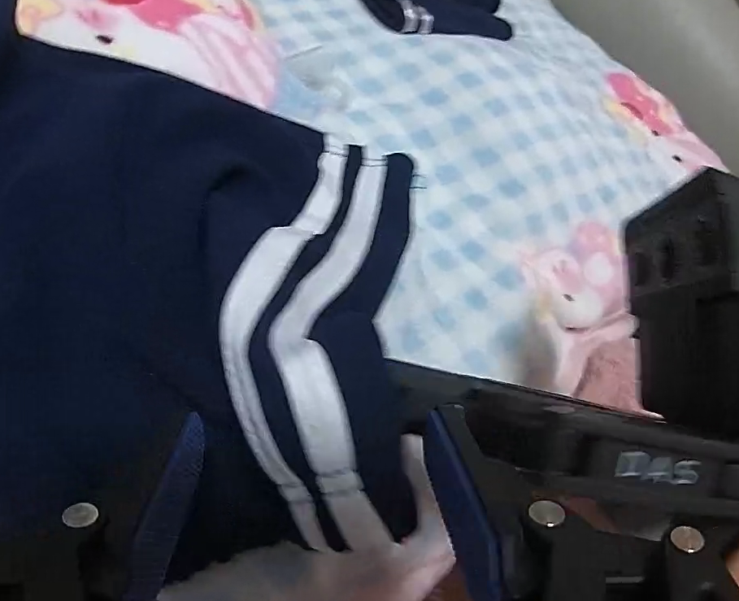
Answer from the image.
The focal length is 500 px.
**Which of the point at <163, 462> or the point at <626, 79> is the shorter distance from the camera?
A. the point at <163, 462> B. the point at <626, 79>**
A

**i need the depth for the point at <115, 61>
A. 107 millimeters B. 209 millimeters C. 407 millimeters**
B

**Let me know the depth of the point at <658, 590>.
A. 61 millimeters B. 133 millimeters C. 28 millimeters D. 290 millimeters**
A

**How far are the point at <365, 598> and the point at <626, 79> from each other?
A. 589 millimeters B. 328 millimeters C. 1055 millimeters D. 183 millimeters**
A

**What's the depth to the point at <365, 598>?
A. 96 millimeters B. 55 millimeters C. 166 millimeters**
C

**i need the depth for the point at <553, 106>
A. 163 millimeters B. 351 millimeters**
B

